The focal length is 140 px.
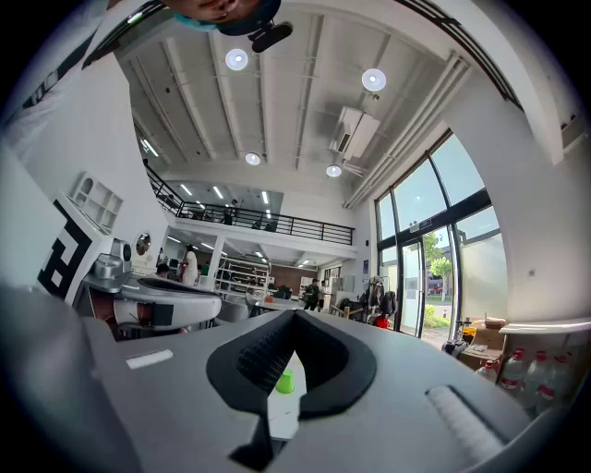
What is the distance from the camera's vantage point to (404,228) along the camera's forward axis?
3.34m

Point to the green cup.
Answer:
(287, 381)

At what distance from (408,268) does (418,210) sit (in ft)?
4.98

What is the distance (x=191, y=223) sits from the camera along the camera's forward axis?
5.01 metres

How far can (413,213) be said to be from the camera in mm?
3041

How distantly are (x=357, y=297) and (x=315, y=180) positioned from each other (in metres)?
5.26

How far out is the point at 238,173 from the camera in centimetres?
588.9

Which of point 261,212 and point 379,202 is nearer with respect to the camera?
point 379,202

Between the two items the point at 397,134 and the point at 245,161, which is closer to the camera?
the point at 397,134

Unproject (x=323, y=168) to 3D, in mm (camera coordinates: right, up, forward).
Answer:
(1250, 3211, 5767)

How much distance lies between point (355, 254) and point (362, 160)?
12.357 feet

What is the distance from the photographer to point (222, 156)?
576.0 cm

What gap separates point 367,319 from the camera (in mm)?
3616

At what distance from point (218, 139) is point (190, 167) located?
7.754 feet

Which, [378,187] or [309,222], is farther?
[309,222]

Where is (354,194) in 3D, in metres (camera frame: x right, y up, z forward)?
(2.337, 1.840, 5.194)

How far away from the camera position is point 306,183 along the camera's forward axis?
615.3 centimetres

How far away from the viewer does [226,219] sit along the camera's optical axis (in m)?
5.64
